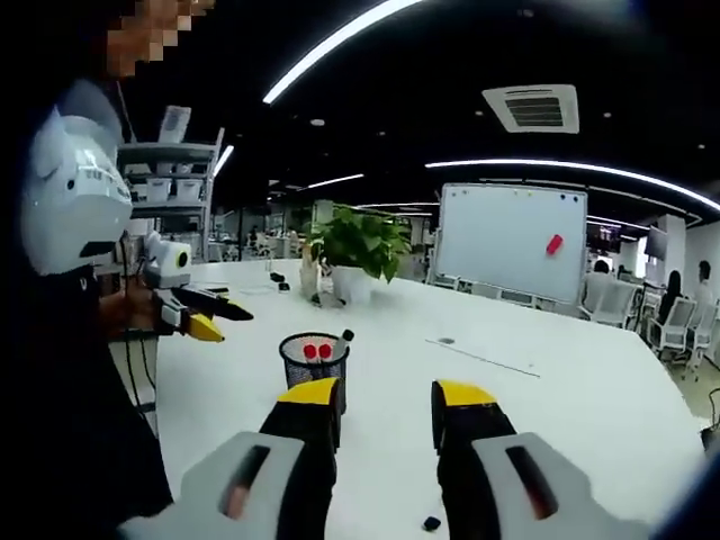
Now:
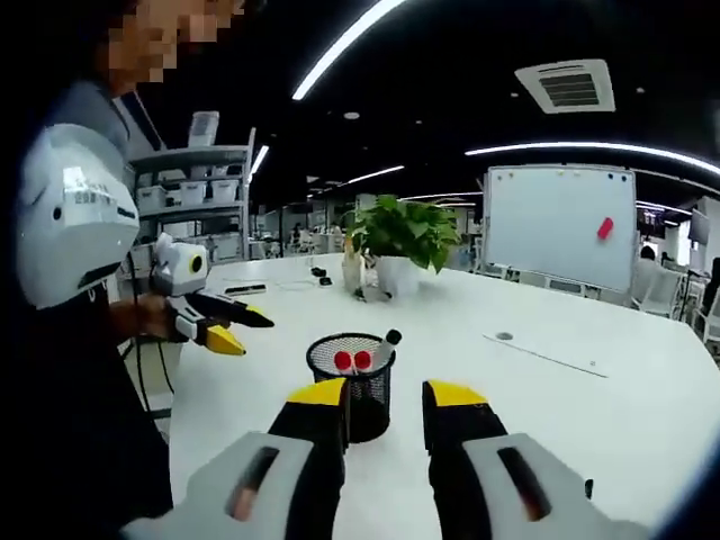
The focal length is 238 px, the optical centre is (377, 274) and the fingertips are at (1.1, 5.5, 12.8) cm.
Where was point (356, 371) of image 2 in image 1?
[319, 360]
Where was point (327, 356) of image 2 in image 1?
[297, 348]
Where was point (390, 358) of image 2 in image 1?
[345, 352]
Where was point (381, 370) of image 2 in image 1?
[339, 360]
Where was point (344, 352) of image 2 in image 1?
[311, 345]
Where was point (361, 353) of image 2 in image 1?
[324, 346]
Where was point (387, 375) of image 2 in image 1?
[343, 365]
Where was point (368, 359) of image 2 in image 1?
[329, 351]
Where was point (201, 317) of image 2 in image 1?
[185, 307]
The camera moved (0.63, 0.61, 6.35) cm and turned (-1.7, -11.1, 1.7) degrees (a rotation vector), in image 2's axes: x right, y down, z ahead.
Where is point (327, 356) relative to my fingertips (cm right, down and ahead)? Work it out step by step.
Same point in image 1: (297, 348)
Lens distortion: too large to triangulate
Estimated depth ~ 24.8 cm
Right of the camera ~ -5.5 cm
Down from the camera ~ 9.1 cm
Offset = (right, down, depth) - fingertips = (-5.5, 9.1, 24.8) - (1.1, 5.5, 12.8) = (-6.6, 3.6, 12.0) cm
Is that point where the fingertips would close? no
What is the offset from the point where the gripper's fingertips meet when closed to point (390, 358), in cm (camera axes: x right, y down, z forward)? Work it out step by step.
Same point in image 1: (345, 352)
Lens distortion: small
Without the rotation = (345, 352) rotated by (1.7, 11.1, -1.7) degrees = (394, 344)
Disparity in y = 344 - 358 = -14 px
Pixels from centre = 344 - 274 = 70 px
Depth = (focal length * move down - pixels from centre * move ahead) / disparity = (238 * 0.61 - 70 * 6.35) / (-14) = (145.18 - 444.5) / (-14) = -299.32 / (-14) = 21.4 cm
Right of the camera ~ 1.3 cm
Down from the camera ~ 7.9 cm
Offset = (right, down, depth) - fingertips = (1.3, 7.9, 21.4) - (1.1, 5.5, 12.8) = (0.2, 2.4, 8.6) cm
Is that point where the fingertips would close? no
